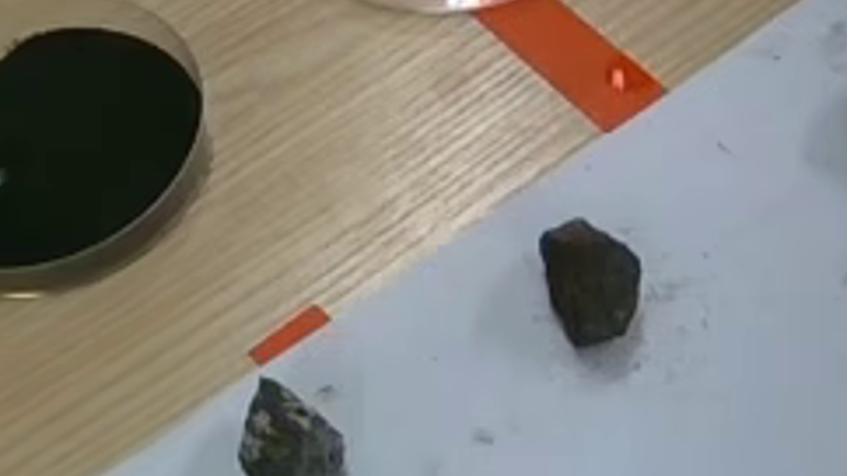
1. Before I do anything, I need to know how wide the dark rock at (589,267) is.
about 1.8 cm
